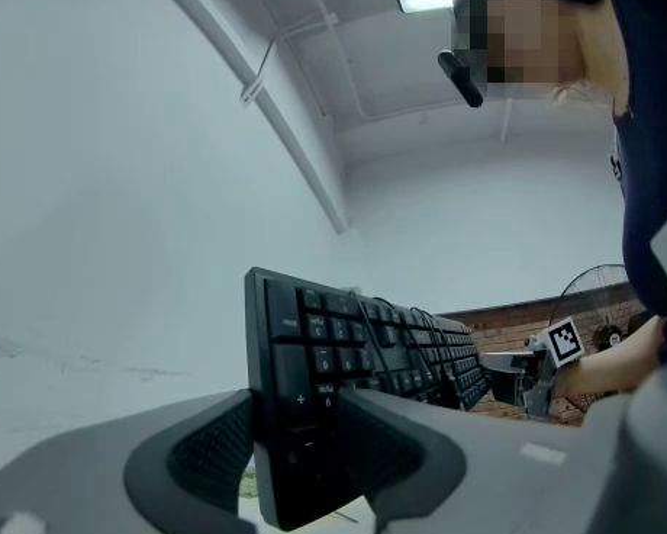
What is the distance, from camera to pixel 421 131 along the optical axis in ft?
6.887

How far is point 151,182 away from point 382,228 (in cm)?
184.0

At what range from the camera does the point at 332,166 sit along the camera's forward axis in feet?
5.999

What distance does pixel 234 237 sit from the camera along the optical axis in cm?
57.1

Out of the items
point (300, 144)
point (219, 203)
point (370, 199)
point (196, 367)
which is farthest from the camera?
point (370, 199)

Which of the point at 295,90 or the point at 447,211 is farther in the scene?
the point at 447,211

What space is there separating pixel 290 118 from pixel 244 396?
51.71 inches

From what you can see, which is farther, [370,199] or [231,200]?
[370,199]

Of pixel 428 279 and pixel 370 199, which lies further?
pixel 370 199

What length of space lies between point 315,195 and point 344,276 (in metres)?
0.663

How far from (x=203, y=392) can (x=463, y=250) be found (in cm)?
191.4

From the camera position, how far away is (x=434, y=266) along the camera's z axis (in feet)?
5.607

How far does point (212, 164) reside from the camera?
0.521 m

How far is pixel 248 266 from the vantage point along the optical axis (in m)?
0.613

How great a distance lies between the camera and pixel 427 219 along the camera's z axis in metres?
1.891

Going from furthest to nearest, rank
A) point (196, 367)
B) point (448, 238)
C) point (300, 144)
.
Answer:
point (448, 238), point (300, 144), point (196, 367)

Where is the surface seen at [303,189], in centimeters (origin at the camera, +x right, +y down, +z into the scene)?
(-16.5, -45.3, 123.1)

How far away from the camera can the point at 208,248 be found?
18.40 inches

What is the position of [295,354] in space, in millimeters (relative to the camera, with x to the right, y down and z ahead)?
(-17, 41, 95)

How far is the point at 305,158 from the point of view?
1.179m

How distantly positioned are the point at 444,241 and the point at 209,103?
1.804 m

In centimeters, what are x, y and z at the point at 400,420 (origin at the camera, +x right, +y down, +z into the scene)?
(2.4, 4.9, 6.2)

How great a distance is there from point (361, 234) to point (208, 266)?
168.4 cm
